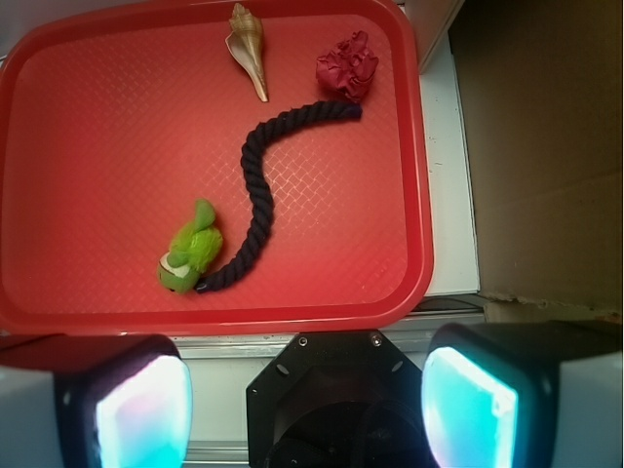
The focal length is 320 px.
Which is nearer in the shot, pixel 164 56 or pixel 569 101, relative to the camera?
pixel 569 101

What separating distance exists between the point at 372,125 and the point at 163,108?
0.197 meters

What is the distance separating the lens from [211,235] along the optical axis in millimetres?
261

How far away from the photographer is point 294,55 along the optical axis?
0.298 meters

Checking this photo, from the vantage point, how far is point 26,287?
0.964 ft

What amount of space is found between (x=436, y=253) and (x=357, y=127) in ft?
0.443

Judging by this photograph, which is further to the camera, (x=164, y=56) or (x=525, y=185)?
(x=164, y=56)

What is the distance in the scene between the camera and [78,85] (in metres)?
0.304

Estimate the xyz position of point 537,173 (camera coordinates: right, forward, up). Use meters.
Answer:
(0.166, 0.210, 0.045)

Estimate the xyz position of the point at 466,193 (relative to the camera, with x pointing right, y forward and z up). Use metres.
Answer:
(0.157, 0.292, 0.042)

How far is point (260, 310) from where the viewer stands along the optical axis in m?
0.282

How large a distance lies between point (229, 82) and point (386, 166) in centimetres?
16.6

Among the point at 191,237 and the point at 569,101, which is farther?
the point at 191,237

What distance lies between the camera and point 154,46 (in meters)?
0.303

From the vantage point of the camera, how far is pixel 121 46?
0.304 metres

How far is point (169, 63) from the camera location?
0.988 feet

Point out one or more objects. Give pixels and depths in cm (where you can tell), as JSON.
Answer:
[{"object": "pale counter strip", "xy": [450, 195], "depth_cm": 29.2}, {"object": "dark navy braided rope", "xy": [261, 195]}, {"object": "crumpled dark-red fabric ball", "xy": [348, 66], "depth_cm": 27.1}, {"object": "tan spiral seashell", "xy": [248, 44], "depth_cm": 28.5}, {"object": "small light-green plush turtle-like toy", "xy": [190, 250], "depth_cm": 25.5}]

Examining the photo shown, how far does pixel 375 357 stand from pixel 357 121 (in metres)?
0.208
